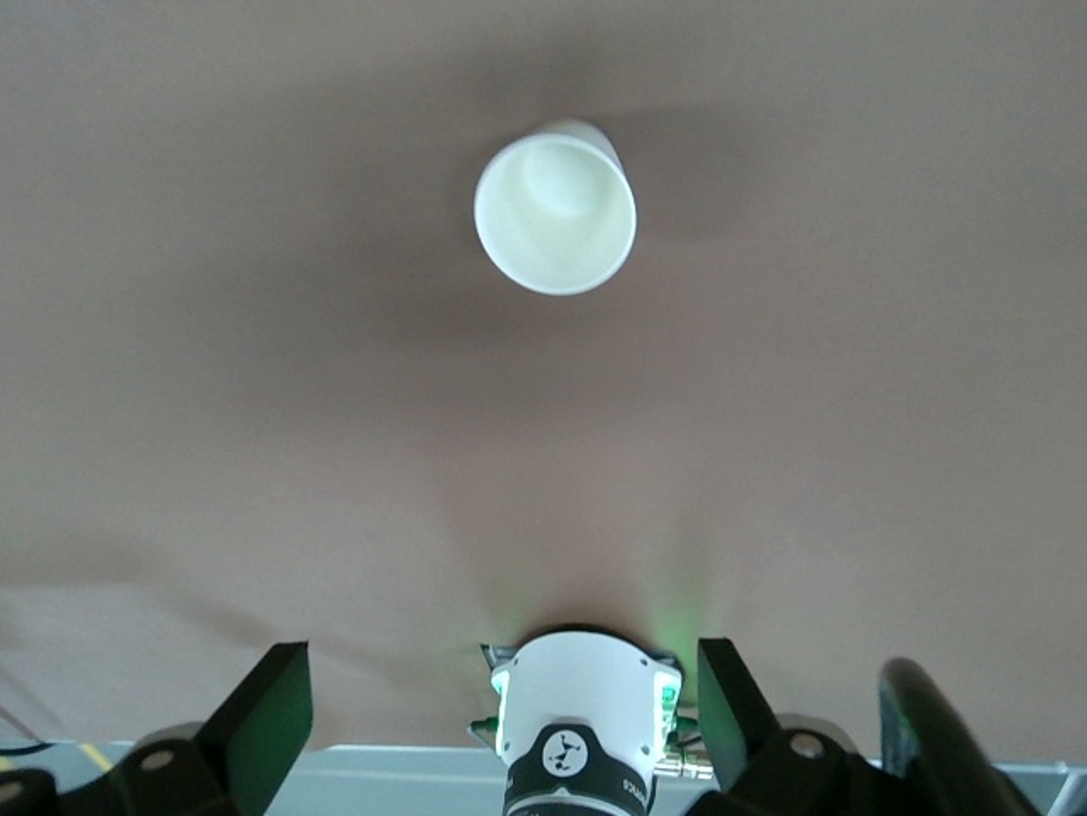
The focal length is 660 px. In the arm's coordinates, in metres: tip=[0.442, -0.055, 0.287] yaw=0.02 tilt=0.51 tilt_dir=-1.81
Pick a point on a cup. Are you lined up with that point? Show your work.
Cup: pixel (556, 213)
Where the gripper would land: (578, 297)
Error right in the image: about -0.020 m
Error up in the image: about 0.018 m
Image right, in the arm's axes = (cos(yaw), sin(yaw)) = (cos(0.02), sin(0.02)) = (1.000, 0.020)
Image up, in the arm's axes = (-sin(yaw), cos(yaw)) = (-0.020, 1.000)
Move = error right * image right + error up * image up = -0.020 * (1.000, 0.020) + 0.018 * (-0.020, 1.000) = (-0.020, 0.018) m
Target = tip + move = (0.442, -0.055) + (-0.020, 0.018) = (0.422, -0.037) m
Length of the move = sqrt((-0.020)^2 + 0.018^2) = 0.027 m
Lined up (within 0.02 m)? 0.027 >= 0.02, so no
